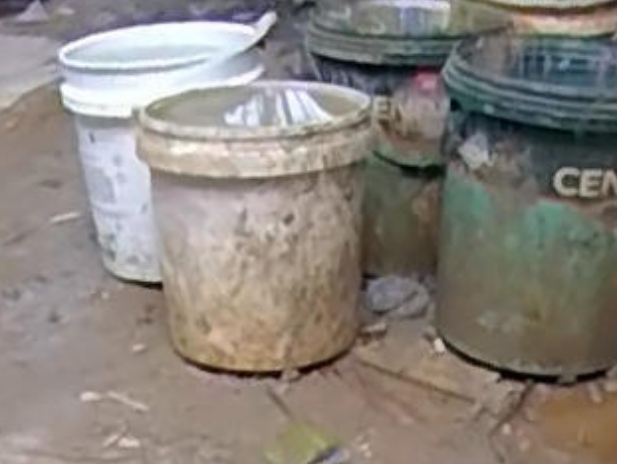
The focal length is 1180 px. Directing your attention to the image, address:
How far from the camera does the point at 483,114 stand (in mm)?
1431

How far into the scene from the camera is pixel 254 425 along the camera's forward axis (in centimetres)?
146.6

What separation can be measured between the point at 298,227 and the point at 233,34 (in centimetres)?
37.9

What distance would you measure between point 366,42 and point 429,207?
259 mm

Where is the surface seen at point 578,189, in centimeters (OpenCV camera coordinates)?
(32.6, -5.1, 144.0)

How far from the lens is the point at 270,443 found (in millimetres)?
1431

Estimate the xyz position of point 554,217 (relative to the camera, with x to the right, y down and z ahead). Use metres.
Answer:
(0.303, -0.018, 1.468)

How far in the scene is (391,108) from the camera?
174.7 cm

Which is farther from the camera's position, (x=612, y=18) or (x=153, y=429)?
(x=612, y=18)

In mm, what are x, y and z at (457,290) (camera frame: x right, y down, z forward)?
(196, 77, 1554)

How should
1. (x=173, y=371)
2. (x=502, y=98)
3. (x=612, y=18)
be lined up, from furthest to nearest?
1. (x=612, y=18)
2. (x=173, y=371)
3. (x=502, y=98)

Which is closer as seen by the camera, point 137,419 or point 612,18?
point 137,419

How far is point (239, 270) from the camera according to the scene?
1.505 m

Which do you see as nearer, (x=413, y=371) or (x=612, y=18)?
(x=413, y=371)

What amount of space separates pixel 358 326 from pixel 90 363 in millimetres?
374

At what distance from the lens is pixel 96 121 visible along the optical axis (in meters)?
1.743

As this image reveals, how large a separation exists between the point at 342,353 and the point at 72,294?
1.600 feet

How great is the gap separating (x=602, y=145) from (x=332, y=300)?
0.401 m

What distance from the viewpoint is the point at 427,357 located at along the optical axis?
1620 millimetres

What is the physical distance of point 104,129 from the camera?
1.774 metres

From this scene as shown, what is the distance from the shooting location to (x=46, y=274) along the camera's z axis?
1.884m

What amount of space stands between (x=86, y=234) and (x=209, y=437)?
0.744 metres

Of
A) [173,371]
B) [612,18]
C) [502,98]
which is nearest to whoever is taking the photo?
[502,98]
